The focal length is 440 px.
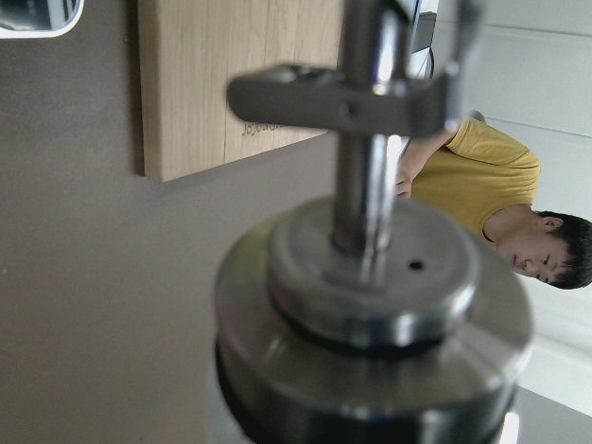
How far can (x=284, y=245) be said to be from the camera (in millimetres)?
135

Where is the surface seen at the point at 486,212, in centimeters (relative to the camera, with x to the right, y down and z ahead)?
(57.1, -2.8, 131.0)

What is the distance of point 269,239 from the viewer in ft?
0.473

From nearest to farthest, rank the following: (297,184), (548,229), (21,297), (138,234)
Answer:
(21,297) → (138,234) → (297,184) → (548,229)

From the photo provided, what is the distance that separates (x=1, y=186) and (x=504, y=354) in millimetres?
234

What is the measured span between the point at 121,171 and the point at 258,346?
0.198 m

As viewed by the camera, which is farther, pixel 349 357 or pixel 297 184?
pixel 297 184

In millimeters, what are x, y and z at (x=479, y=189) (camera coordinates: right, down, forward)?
(548, -96, 1302)

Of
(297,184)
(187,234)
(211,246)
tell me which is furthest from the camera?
(297,184)

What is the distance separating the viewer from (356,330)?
115 millimetres

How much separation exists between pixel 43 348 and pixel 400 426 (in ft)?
0.799

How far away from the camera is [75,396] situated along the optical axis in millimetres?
302

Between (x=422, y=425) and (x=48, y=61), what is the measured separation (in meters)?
0.233

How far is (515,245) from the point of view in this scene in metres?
1.204

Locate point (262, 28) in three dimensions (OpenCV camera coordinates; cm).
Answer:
(-2.5, -14.6, 33.1)

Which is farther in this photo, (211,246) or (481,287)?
(211,246)

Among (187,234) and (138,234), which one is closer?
(138,234)

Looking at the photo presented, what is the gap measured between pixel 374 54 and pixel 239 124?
248 mm

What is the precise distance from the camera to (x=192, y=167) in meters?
0.311

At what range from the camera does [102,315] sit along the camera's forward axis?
0.302 meters

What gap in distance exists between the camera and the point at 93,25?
0.234 metres

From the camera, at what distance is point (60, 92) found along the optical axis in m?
0.230

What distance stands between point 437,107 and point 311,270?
0.055 m
